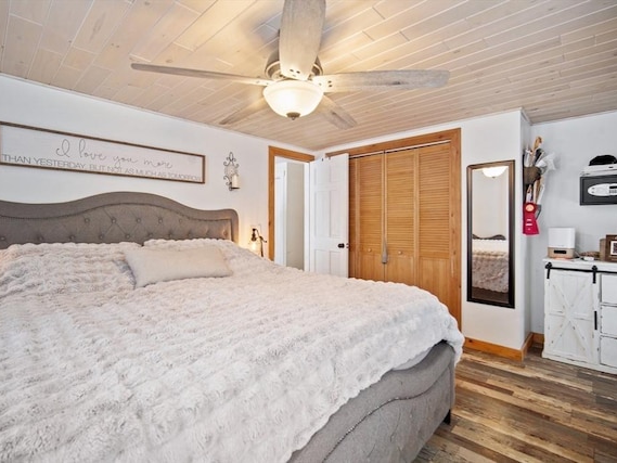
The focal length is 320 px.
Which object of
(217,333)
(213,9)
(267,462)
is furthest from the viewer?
(213,9)

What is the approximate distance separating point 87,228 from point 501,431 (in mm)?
3230

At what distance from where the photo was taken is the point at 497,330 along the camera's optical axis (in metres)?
3.16

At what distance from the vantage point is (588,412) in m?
2.18

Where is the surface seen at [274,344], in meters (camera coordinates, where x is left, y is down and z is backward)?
(0.12, 0.38, -1.08)

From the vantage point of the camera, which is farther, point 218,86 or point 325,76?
point 218,86

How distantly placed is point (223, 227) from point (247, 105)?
165cm

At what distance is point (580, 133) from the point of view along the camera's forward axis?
125 inches

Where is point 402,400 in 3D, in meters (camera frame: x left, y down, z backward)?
(-0.44, 0.80, -1.51)

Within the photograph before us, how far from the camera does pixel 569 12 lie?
1.59 m

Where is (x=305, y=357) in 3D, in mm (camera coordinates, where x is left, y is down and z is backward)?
(12, 424, -1076)

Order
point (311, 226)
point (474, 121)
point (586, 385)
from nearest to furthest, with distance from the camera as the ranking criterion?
point (586, 385), point (474, 121), point (311, 226)

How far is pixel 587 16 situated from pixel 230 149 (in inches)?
118

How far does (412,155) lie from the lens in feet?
12.2

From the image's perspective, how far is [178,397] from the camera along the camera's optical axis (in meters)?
0.77

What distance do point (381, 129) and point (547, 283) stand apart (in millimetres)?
2248

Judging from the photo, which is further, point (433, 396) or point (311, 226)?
point (311, 226)

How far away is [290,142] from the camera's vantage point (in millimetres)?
4159

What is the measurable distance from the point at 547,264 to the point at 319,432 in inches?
119

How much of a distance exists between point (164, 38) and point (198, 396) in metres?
1.87

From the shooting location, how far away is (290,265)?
5.59 meters

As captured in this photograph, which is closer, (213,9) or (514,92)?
(213,9)

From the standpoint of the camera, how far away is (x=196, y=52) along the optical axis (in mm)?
1921
